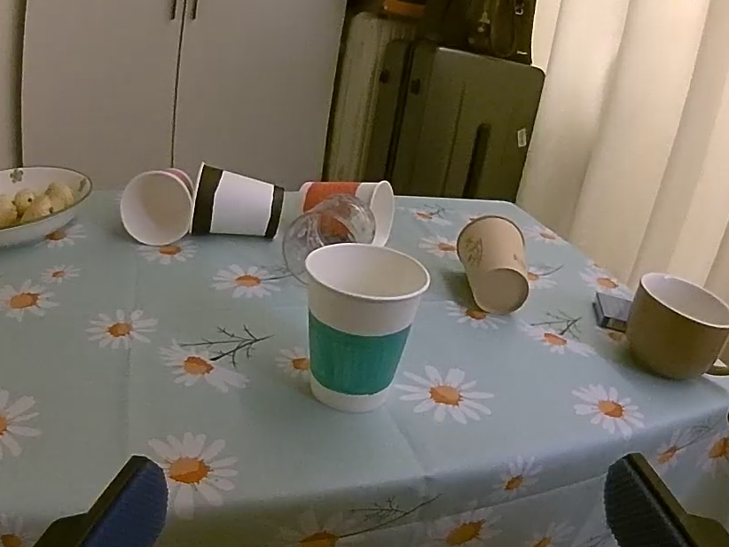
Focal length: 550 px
Not the length, the width: how wide is the black-and-white cup at pixel <239, 200> in cm? Roughly is fine. Say it as you would aloud.
Answer: Six centimetres.
What's the range from the camera to the black-and-white cup at pixel <239, 200> in cm? Roughly is fine. Say it as you would aloud.
Answer: Fifty-three centimetres.
Which is further off, the small dark box or the brown mug?
Answer: The small dark box.
What is the Euclidean distance between the small dark box at pixel <611, 309> and the beige paper cup at pixel <494, 262> in cm? Roughly is fine. Say it as you would aloud.
Answer: Fifteen centimetres.
Which sits further from the lens, the daisy-print blue cloth or the beige paper cup at pixel <494, 262>?
Answer: The beige paper cup.
What's the z-distance of the pink cup at pixel <154, 218> from the camera in cm? Roughly is fine. Say it as you would aloud.
Answer: Fifty centimetres.
How much distance separates the camera from the teal-banded paper cup at pixel <365, 329> in cm? Roughly is fine. Say it as you would aloud.
Answer: Thirty-one centimetres.
